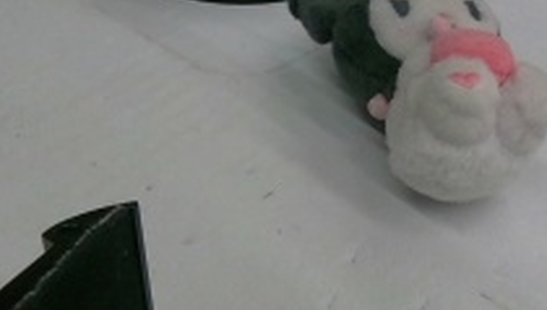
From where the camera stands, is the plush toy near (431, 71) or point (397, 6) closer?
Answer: Going with the plush toy near (431, 71).
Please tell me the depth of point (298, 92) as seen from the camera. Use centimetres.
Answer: The camera is 25.3cm from point (298, 92).
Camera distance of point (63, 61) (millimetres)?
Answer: It's roughly 288mm from the lens.
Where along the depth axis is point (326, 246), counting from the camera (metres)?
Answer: Roughly 0.185m.
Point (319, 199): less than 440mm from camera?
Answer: Yes
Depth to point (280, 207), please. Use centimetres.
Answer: Point (280, 207) sits about 20.0cm away.
